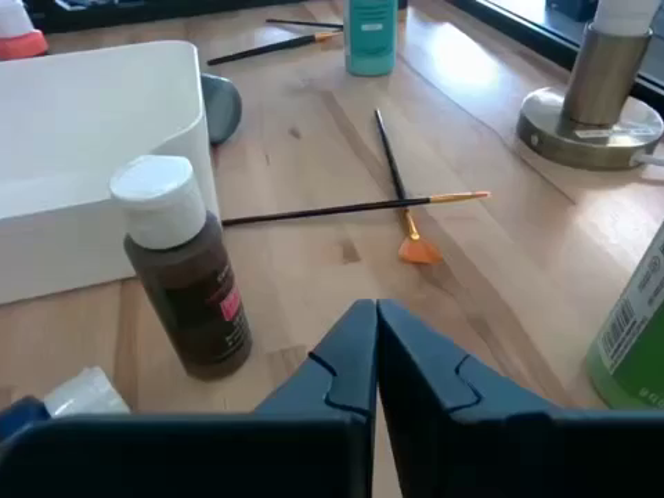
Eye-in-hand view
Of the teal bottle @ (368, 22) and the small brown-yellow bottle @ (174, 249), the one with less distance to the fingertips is the small brown-yellow bottle.
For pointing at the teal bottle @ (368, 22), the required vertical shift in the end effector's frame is up.
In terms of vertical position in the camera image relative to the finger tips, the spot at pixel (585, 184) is further up.
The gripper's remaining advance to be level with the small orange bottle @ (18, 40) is 0.262 metres.
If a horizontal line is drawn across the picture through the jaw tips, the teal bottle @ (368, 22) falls above it.
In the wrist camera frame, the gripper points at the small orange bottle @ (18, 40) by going up.
